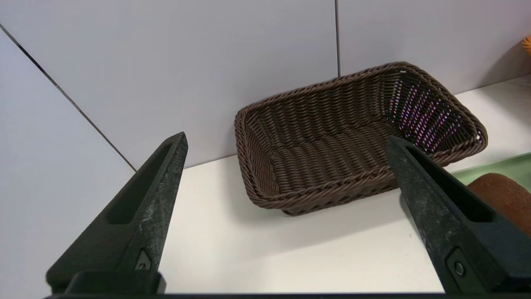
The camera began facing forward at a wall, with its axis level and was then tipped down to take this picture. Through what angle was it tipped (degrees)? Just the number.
45
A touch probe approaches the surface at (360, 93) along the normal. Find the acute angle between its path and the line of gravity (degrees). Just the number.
83
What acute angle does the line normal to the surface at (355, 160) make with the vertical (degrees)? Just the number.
0
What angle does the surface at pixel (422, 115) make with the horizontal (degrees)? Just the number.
76
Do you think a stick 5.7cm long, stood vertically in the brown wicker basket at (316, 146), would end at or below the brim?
Yes
